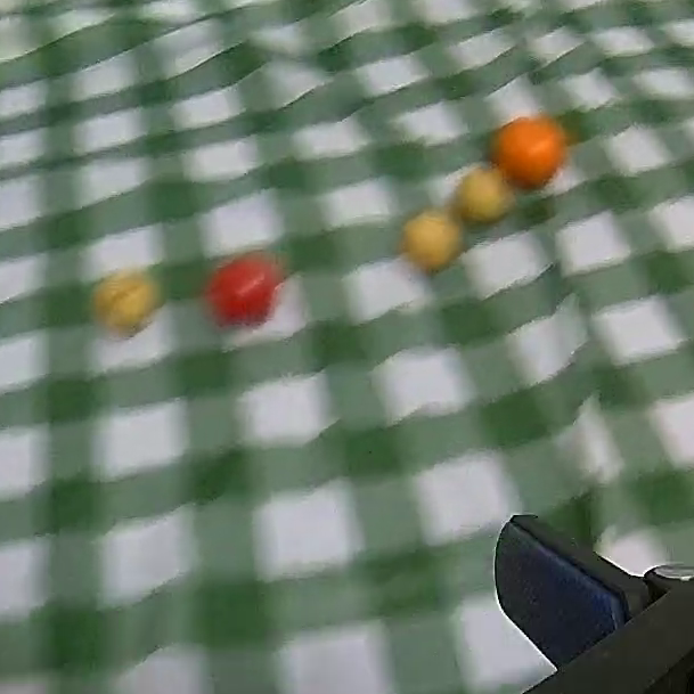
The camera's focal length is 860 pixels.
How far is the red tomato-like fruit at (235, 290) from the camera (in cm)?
37.0
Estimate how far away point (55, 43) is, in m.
0.56
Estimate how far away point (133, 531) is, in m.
0.31
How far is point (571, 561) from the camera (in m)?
0.10
